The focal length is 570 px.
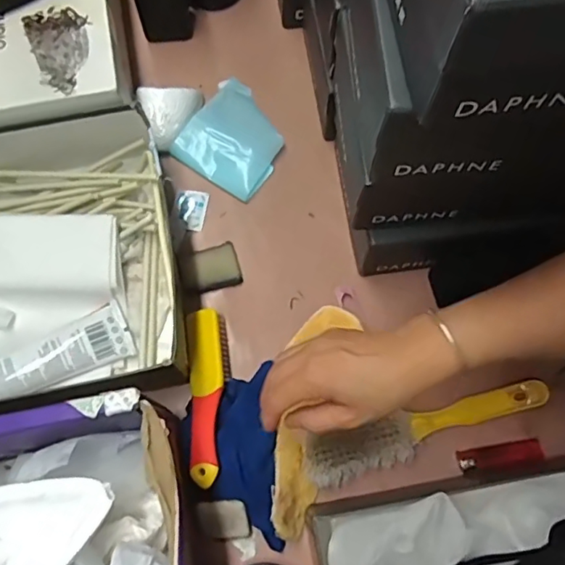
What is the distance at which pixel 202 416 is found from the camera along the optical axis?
499mm

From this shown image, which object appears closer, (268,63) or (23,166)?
(23,166)

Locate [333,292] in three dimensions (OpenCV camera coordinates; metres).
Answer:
(0.052, 0.010, 0.574)

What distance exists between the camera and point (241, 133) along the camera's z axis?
0.61 meters

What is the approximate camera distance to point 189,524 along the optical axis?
1.569 feet

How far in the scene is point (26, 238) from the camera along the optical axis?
53.7cm

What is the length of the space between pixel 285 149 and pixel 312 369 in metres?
0.30

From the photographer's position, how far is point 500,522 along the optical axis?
469mm

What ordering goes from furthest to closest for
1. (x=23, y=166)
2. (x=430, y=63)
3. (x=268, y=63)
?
(x=268, y=63) > (x=23, y=166) > (x=430, y=63)

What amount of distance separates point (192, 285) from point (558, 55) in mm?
396

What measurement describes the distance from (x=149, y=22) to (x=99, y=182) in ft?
0.67

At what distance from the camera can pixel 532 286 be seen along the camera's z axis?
0.38 metres

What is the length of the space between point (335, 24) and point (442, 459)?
1.302 feet

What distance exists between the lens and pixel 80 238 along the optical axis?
541 millimetres

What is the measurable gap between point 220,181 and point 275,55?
20.5 centimetres

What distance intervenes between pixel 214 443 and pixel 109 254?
204mm

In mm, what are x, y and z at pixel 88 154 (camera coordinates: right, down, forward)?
(-211, -140, 616)

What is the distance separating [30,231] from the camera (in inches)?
21.14

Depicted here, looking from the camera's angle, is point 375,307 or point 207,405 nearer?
point 207,405

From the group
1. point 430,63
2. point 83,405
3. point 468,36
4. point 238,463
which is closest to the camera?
point 468,36

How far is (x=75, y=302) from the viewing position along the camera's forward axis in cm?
54.2

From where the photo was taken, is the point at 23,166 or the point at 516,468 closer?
the point at 516,468

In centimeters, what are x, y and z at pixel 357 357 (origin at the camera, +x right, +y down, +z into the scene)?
(5.3, 5.4, 40.3)
